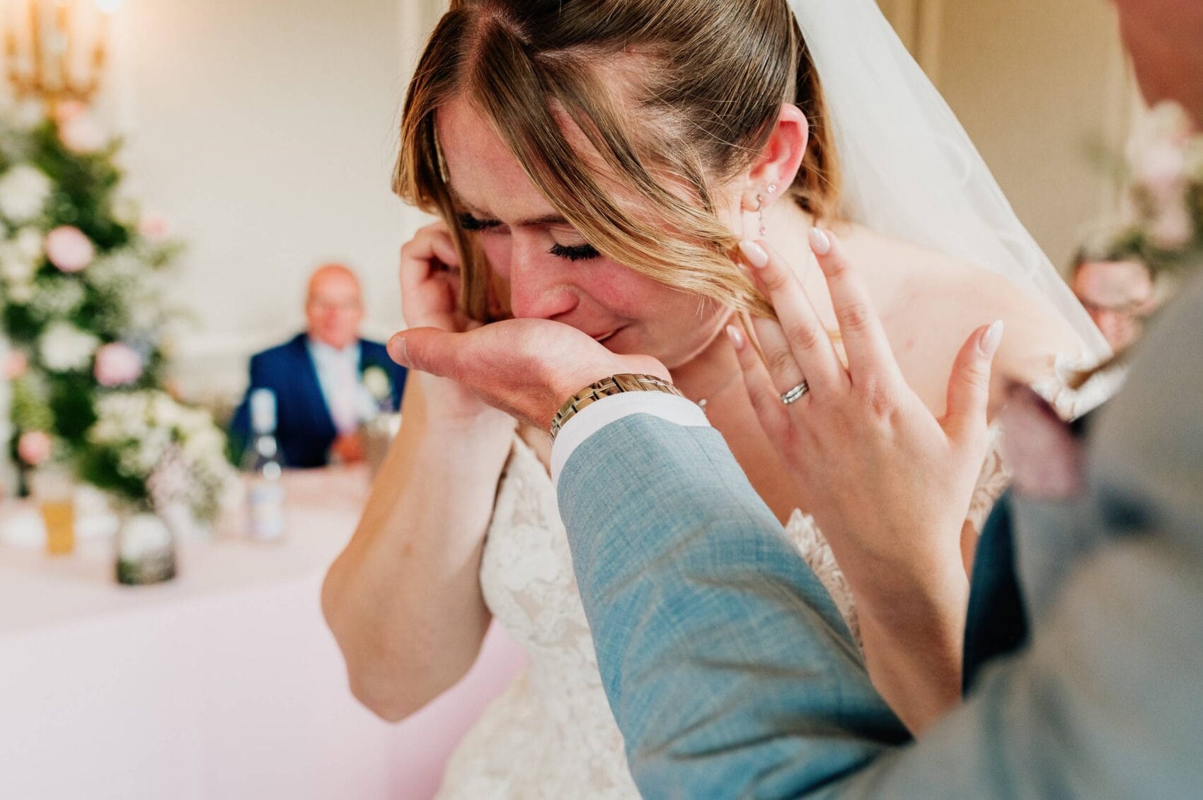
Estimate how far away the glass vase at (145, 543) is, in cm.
191.0
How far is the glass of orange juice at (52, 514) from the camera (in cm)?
208.8
